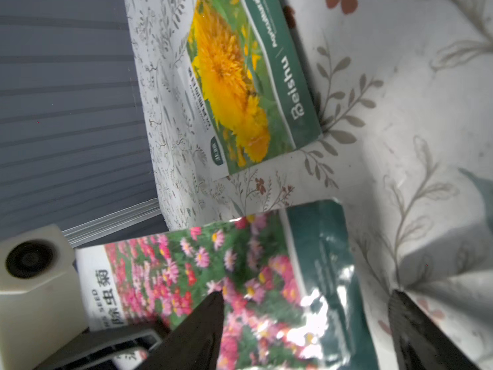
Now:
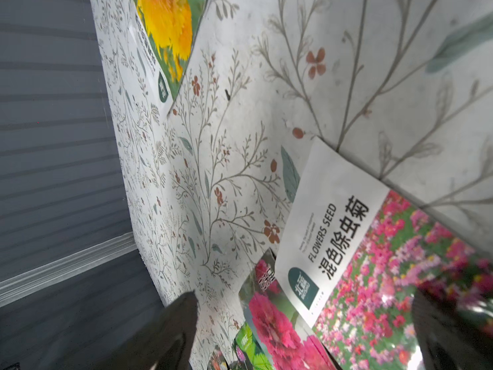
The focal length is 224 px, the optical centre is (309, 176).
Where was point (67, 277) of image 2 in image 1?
[102, 235]
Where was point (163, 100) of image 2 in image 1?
[215, 162]
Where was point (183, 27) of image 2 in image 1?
[255, 137]
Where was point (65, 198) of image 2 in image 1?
[98, 173]
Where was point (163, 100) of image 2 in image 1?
[216, 162]
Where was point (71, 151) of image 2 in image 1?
[103, 134]
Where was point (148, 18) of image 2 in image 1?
[207, 86]
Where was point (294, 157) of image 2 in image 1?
[371, 337]
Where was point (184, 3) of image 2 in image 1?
[262, 123]
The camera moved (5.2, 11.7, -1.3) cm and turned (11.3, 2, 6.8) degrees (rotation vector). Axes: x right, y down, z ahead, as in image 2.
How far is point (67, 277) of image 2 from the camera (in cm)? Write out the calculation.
Match in image 1: (102, 235)
Lens distortion: small, but non-square pixels can throw off triangulation
Depth ≈ 66.4 cm
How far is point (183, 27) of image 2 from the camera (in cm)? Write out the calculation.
Match in image 1: (255, 137)
Lens distortion: small, but non-square pixels can throw off triangulation
Depth ≈ 17.2 cm
